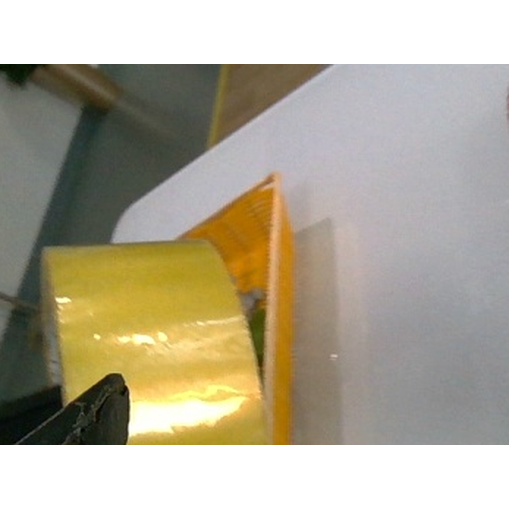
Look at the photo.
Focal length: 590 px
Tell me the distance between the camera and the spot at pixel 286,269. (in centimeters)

58.2

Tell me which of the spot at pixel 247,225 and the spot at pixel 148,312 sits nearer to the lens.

spot at pixel 148,312

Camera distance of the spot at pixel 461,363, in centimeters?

42.4

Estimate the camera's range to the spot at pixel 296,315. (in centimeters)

58.7

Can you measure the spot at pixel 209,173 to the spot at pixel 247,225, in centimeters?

22.4

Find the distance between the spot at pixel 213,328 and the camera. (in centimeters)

15.7

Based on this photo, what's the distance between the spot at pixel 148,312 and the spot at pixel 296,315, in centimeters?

44.0

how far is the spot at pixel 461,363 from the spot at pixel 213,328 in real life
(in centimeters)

32.0

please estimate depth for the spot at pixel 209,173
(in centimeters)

86.8

